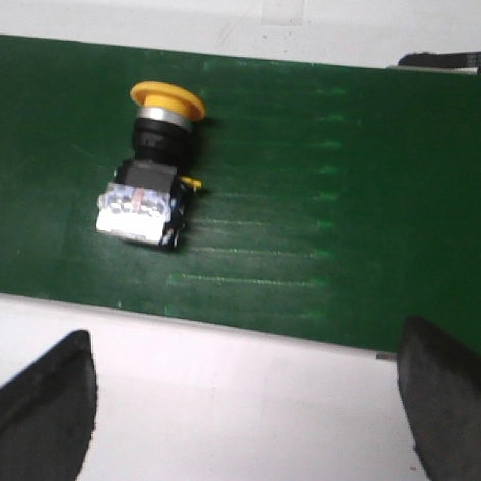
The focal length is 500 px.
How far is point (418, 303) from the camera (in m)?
0.24
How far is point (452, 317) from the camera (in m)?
0.24
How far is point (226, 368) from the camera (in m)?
0.31
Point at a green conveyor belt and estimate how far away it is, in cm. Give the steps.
Pixel: (374, 197)
Opposite edges: (235, 324), (257, 60)
Span in the image = √((257 - 235)² + (324 - 60)²) = 265 px
Actual span ≈ 14.6 cm
Distance = focal length · actual span / span in the image = 500 · 14.6 / 265 = 27.5 cm
